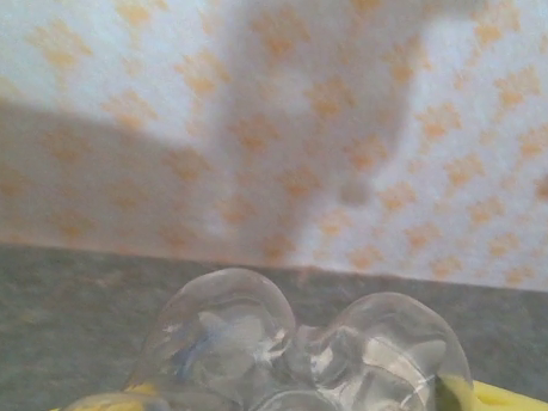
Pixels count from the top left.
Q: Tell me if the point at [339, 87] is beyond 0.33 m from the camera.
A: yes
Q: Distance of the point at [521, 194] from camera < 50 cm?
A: no
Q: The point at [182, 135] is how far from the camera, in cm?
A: 55.7 cm
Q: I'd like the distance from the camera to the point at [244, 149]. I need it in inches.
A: 22.7 in
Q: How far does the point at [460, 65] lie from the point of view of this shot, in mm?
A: 519 mm
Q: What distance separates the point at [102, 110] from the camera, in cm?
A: 52.9 cm
